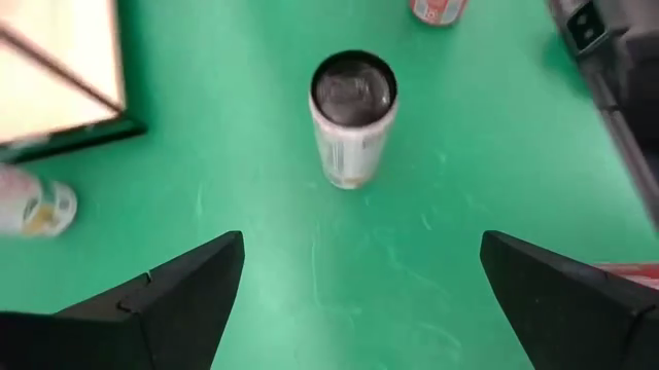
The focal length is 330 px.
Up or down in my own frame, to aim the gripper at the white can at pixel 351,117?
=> Up
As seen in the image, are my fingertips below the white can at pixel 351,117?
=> Yes
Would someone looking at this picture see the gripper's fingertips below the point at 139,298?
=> No
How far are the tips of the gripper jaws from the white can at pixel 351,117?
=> Around 11.6 cm
